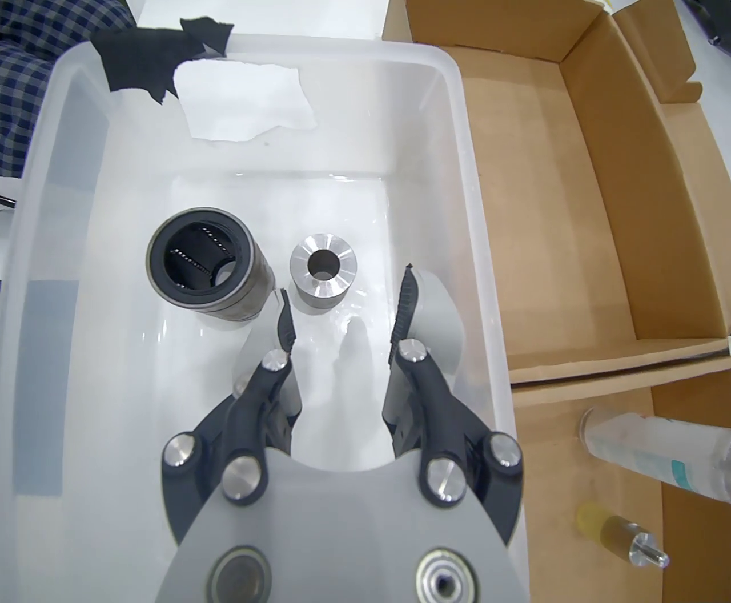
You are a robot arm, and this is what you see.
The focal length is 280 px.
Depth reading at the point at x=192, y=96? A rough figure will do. About 15 cm.
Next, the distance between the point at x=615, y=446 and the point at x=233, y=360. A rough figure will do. About 27 cm.
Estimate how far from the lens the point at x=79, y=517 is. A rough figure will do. About 16 cm.
